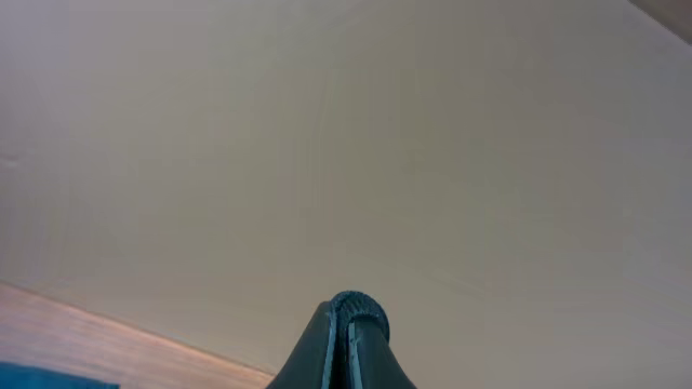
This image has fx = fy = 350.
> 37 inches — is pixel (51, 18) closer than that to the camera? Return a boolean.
True
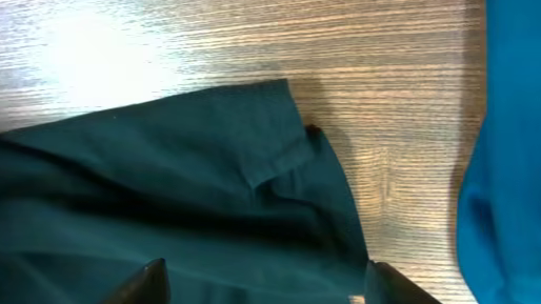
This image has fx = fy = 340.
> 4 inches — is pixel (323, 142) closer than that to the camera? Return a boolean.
False
